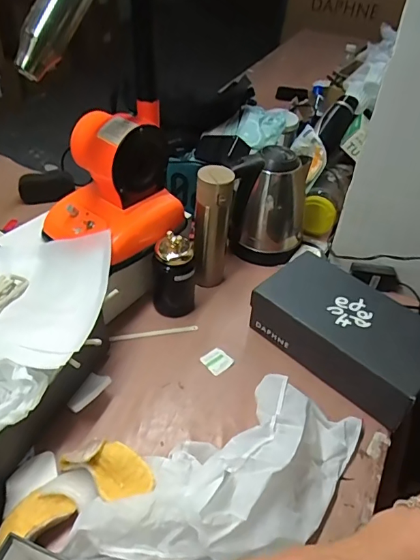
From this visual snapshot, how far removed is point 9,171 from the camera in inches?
42.10

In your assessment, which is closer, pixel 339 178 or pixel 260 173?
pixel 260 173

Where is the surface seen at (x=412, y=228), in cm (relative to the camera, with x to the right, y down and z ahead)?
(41.8, -10.6, 92.4)

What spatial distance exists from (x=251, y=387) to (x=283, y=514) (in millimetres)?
218

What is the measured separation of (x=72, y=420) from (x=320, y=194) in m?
0.68

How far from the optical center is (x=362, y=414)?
70.6 centimetres

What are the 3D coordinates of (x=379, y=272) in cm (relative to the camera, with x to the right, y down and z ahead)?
(33.6, -1.6, 89.0)

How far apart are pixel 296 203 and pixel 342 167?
0.884 ft

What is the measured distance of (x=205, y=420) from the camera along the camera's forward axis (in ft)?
2.24

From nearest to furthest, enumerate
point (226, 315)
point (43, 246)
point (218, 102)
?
point (43, 246) → point (226, 315) → point (218, 102)

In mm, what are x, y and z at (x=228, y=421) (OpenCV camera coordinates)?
(27, 215, 682)

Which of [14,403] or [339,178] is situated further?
[339,178]

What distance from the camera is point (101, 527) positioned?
501mm

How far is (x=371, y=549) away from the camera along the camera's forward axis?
0.29 m

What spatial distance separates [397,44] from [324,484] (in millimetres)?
619

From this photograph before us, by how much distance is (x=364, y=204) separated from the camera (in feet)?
2.91

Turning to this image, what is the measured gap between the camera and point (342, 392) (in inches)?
29.62

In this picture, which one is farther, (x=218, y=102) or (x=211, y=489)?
(x=218, y=102)

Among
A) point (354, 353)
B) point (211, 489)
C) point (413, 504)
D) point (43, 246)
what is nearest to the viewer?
point (413, 504)

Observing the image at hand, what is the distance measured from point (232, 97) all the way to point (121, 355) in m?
0.61

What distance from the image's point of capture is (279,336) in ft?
2.54

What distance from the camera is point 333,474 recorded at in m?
0.61

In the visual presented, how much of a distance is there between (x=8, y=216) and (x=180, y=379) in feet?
2.00
